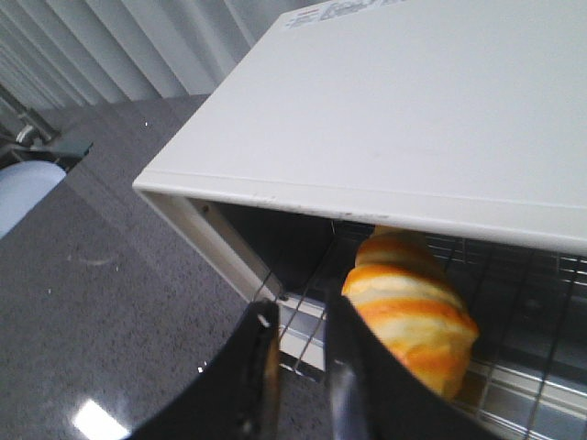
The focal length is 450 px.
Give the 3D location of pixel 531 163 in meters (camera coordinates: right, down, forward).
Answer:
(0.083, -0.016, 0.157)

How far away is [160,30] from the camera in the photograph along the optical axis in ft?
2.631

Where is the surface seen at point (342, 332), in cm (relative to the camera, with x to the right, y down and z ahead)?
(1.1, 2.5, 9.2)

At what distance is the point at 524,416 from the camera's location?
0.252 metres

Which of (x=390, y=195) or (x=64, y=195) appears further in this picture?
(x=64, y=195)

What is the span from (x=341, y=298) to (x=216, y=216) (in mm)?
216

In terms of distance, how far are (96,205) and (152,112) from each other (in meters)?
0.284

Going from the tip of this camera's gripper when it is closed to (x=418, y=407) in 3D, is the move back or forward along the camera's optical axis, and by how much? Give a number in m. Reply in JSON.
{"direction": "back", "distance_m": 0.049}

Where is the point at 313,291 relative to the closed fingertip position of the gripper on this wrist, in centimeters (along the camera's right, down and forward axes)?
(1.6, 3.9, 27.1)

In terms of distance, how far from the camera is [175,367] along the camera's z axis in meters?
0.450

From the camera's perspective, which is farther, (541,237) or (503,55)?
(503,55)

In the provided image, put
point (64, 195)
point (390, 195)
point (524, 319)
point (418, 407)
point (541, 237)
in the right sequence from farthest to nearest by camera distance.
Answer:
1. point (64, 195)
2. point (524, 319)
3. point (390, 195)
4. point (541, 237)
5. point (418, 407)

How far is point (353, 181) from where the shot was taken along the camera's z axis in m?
0.193

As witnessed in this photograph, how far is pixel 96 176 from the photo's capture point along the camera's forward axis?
34.46 inches

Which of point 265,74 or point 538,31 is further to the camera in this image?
point 265,74

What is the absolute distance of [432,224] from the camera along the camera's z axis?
0.161 m

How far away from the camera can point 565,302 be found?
0.296 meters

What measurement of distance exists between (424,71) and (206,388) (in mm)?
196

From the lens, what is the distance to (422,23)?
0.852 ft

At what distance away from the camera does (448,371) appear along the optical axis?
22.5cm

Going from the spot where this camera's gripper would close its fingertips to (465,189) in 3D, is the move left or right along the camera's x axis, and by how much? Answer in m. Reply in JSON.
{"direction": "right", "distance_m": 0.060}

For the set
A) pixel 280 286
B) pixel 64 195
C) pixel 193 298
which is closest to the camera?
pixel 280 286

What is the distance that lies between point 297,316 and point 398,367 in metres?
0.297

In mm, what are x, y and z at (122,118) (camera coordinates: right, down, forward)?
(-387, -209, 1044)

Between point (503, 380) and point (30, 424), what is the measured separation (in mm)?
476

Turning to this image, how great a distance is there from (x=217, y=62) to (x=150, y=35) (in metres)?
0.143

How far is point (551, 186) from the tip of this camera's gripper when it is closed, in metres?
0.095
